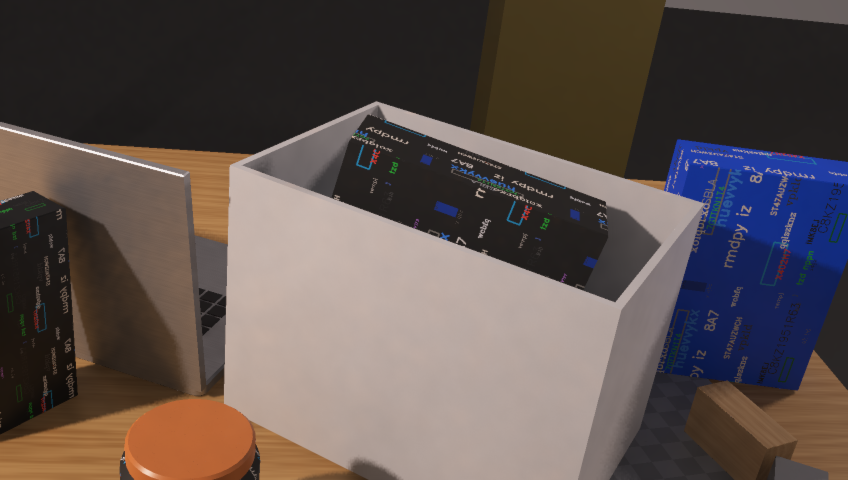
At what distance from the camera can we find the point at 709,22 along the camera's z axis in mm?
5086

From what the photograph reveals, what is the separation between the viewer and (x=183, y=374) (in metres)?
0.773

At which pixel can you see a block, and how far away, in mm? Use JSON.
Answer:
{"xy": [737, 432], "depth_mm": 762}

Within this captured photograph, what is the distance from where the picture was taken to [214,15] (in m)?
4.028

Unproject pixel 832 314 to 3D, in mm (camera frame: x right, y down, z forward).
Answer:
(1015, 185, 2309)

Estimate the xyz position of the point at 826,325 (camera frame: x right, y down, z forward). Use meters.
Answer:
(0.977, 0.208, 2.256)

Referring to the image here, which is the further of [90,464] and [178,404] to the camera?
[90,464]

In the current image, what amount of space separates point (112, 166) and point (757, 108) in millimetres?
3512

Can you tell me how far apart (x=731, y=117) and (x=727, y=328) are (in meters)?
2.958

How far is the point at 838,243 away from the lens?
0.825 m

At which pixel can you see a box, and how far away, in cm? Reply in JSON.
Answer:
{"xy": [756, 262], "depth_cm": 83.8}

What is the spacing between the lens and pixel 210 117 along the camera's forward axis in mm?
2973

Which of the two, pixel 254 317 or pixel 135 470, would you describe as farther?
pixel 254 317

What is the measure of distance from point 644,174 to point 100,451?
8.187 feet

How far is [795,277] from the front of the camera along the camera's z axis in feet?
2.765

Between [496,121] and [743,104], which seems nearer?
[496,121]

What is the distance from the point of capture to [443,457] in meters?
0.671

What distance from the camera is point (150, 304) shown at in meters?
0.741

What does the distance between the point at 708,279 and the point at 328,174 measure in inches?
14.10
